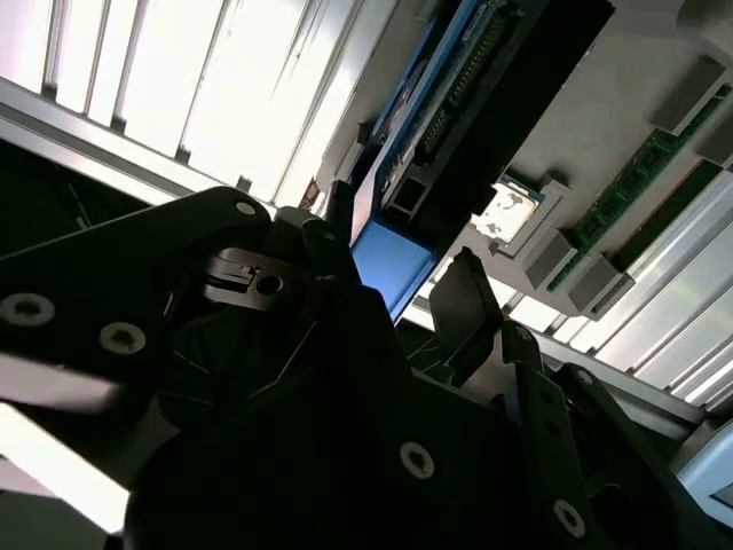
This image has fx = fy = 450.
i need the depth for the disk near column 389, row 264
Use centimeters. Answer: 12.4cm
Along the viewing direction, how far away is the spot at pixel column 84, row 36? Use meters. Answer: 0.238m
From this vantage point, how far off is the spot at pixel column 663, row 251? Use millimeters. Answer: 295mm
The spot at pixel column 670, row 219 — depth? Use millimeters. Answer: 263mm
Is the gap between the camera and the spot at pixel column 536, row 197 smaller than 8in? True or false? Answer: false
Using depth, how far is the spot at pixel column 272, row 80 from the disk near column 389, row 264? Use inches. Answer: 6.7in
